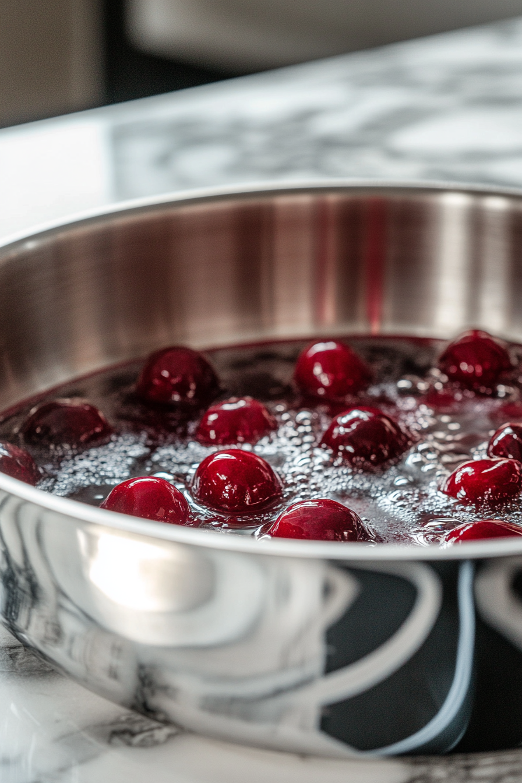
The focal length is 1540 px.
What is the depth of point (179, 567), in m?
0.295
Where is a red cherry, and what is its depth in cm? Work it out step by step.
Position in the image: (319, 522)
Edges: (275, 520), (363, 525)
Size in the image = sqrt((363 - 275)^2 + (525 - 520)^2) = 88 px
True size: about 2.0 cm
Depth = focal length * true size / size in the image = 1540 * 2.0 / 88 = 35.0 cm
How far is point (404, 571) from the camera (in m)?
0.287
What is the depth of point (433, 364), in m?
0.504
